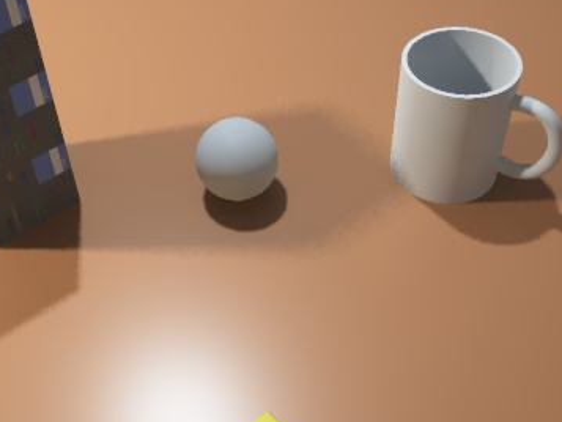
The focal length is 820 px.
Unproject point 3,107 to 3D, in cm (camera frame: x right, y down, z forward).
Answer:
(-16.8, -6.2, 47.9)

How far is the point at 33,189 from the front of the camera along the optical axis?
0.535 m

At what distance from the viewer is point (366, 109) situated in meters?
0.635

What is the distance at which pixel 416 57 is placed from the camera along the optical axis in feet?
1.808

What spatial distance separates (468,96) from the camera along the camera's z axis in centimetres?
50.1

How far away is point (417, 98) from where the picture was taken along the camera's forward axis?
1.697 feet

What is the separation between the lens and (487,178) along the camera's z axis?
56.4 centimetres

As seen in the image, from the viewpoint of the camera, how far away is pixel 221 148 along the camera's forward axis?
53.4cm

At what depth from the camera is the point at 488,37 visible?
21.32 inches

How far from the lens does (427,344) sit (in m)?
0.497
